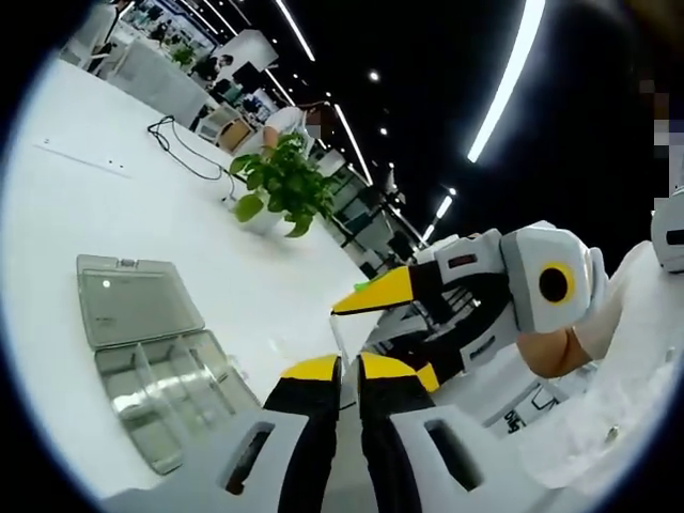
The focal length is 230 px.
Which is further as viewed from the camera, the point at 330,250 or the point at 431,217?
the point at 431,217

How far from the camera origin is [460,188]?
365.3 centimetres

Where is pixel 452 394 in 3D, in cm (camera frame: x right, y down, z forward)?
(110.6, 145.0, 183.8)

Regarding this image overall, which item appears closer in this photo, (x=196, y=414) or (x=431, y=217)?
(x=196, y=414)

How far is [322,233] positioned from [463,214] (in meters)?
3.674

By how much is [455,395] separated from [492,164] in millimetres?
3006

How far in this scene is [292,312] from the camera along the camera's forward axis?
52.2 centimetres

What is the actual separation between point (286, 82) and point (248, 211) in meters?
5.697

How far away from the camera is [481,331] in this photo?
0.129m

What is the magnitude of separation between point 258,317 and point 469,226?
4.776 m

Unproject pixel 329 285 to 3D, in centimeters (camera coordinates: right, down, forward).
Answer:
(-6.9, 12.1, 91.4)

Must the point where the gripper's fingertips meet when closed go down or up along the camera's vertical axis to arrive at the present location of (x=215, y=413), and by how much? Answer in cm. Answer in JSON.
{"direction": "down", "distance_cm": 12.5}

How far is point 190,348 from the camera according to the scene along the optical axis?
8.42 inches

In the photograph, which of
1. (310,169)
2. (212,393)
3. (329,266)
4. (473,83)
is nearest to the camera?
(212,393)

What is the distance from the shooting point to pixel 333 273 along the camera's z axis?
111.6 centimetres

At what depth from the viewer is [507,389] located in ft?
4.384

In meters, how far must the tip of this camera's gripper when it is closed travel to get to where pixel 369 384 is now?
0.041

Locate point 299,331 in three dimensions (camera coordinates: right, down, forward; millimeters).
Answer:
(-107, 173, 486)

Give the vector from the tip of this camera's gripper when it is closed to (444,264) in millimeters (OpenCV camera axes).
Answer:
(58, -53, 17)

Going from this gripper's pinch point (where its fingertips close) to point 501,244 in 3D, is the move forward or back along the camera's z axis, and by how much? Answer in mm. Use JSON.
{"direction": "forward", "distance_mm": 22}

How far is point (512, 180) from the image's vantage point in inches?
93.91

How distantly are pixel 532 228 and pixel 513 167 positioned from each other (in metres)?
3.157

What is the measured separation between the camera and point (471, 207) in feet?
12.333

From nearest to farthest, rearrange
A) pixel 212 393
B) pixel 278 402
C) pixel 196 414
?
pixel 278 402, pixel 196 414, pixel 212 393

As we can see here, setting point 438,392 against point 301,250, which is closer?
point 301,250

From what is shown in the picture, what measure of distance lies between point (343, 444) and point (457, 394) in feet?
7.316

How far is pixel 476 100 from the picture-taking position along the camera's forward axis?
1.942 metres
